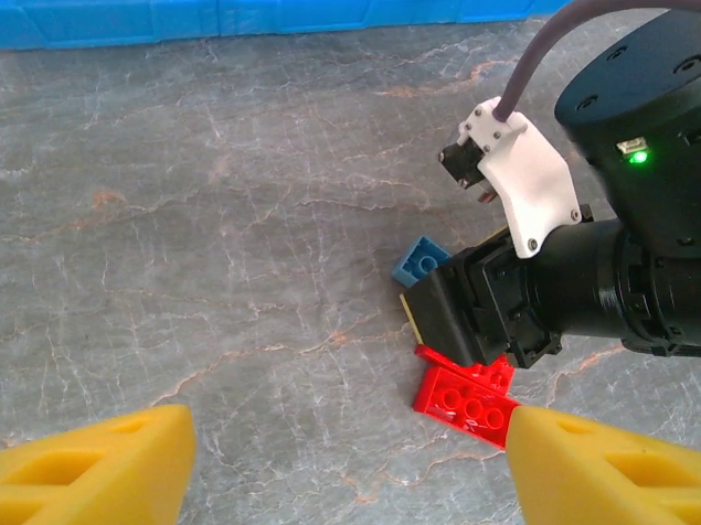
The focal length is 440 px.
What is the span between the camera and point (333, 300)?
0.985 feet

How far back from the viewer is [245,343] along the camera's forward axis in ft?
0.92

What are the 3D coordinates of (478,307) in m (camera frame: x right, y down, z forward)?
(0.065, 0.023, 0.221)

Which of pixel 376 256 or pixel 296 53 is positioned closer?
pixel 376 256

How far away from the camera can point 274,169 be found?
316 mm

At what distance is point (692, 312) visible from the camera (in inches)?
6.10

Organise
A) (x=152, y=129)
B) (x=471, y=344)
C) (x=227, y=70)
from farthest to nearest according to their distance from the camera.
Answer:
(x=227, y=70), (x=152, y=129), (x=471, y=344)

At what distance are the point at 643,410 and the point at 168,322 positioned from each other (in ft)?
1.16

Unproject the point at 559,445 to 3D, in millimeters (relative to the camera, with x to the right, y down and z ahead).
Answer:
(36, 31, 74)

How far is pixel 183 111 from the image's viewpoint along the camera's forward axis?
312mm

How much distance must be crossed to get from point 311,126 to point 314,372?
0.601ft

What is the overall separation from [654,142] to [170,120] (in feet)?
0.96

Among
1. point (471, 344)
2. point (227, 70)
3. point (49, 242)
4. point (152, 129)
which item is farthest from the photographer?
point (227, 70)

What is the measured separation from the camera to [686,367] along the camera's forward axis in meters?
0.35

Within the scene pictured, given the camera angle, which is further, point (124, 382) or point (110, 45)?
point (110, 45)

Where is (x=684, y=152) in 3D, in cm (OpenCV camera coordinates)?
(9.4, -3.1, 12.2)

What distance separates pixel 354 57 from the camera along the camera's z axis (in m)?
0.36

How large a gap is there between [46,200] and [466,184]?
26.1 centimetres

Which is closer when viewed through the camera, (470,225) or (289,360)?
(289,360)

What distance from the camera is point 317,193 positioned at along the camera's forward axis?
1.046ft

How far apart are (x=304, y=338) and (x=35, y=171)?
0.677 feet

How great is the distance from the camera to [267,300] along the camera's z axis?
0.952ft
